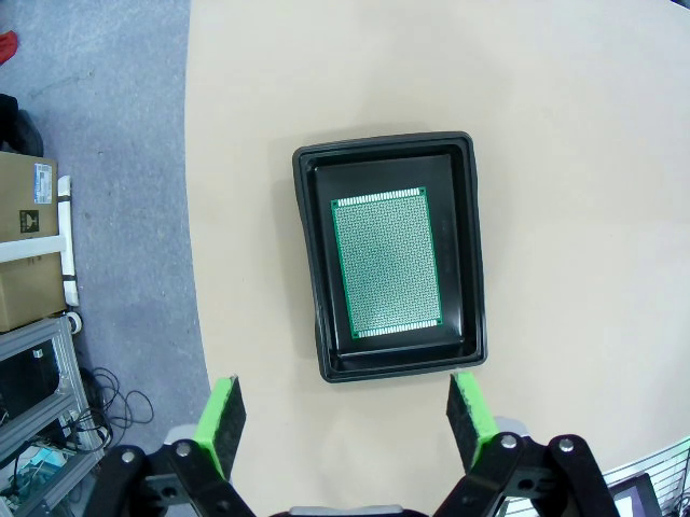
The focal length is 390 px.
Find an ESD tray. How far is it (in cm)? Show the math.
Pixel: (317, 268)
Edge pixels: (380, 137), (408, 374)
Size in the image = sqrt((408 - 380)**2 + (374 - 137)**2) = 239 px
Physical size ~ 19.1 cm
Depth = focal length * physical size / size in the image = 390 * 19.1 / 239 = 31.2 cm
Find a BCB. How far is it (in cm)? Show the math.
Pixel: (386, 264)
Edge pixels: (377, 193), (398, 332)
Size in the image = sqrt((398 - 377)**2 + (332 - 193)**2) = 141 px
Physical size ~ 12.0 cm
Depth = focal length * physical size / size in the image = 390 * 12.0 / 141 = 33.2 cm
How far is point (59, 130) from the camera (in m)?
1.133
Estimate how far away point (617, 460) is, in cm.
35.4
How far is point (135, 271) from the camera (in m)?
1.207
